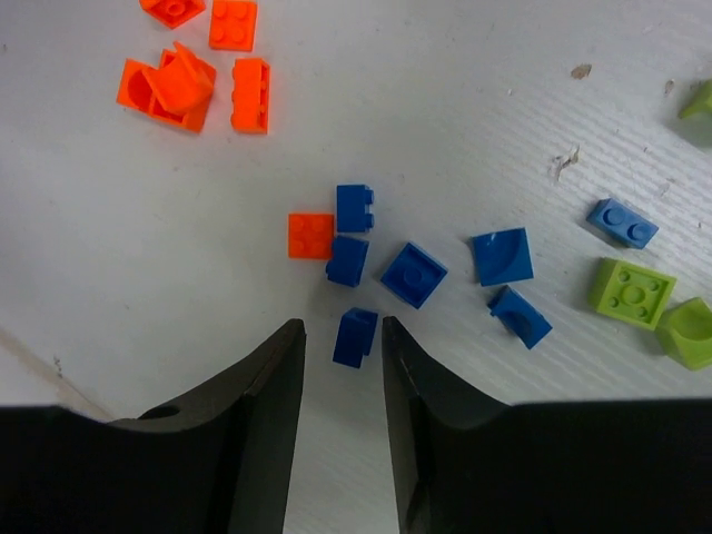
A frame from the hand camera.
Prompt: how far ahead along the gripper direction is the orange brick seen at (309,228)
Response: 2.9 cm.

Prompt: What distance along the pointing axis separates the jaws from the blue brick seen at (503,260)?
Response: 0.9 cm.

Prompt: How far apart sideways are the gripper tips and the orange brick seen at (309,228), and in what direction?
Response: 1.1 cm left.

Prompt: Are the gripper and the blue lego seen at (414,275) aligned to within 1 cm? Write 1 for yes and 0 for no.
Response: 0

